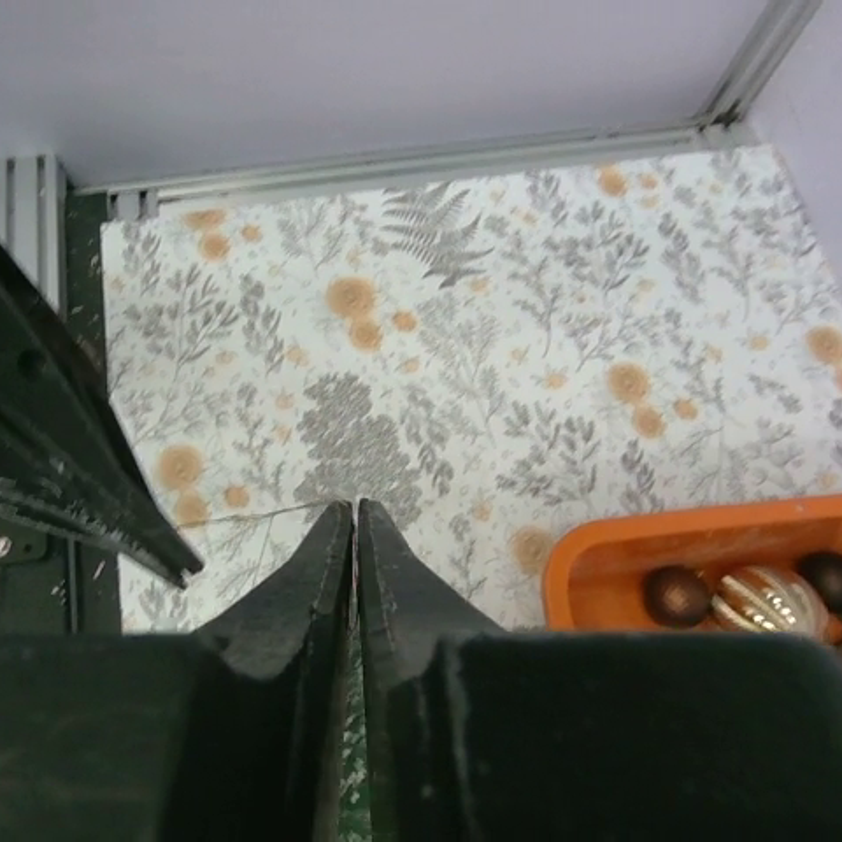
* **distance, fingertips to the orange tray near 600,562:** 40.1 cm
